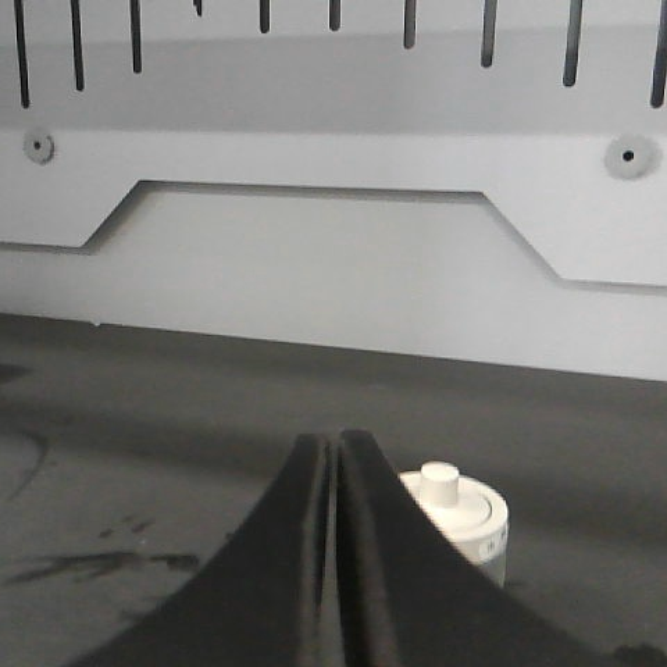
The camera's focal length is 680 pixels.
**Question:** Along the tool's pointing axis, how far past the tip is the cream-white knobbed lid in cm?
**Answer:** 22.7 cm

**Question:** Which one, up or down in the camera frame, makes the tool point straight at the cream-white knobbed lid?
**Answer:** down

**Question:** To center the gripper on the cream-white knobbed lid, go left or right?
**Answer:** right

